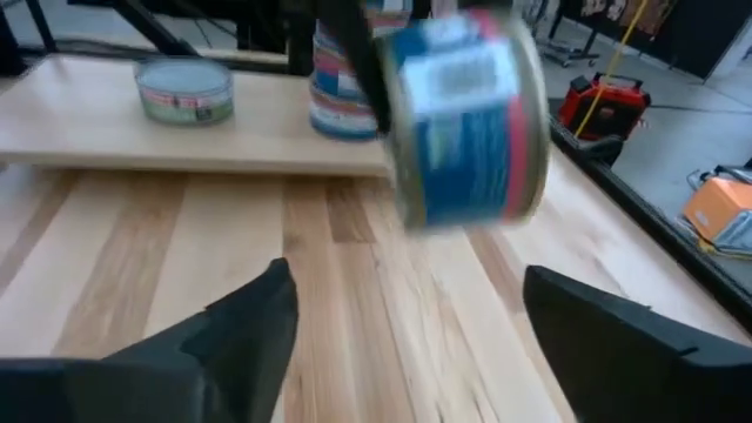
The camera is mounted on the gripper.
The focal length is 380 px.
[request] How far is the tin at [183, 84] from the end effector fingertips?
1) 34 centimetres 2) 50 centimetres
[reply] 1)
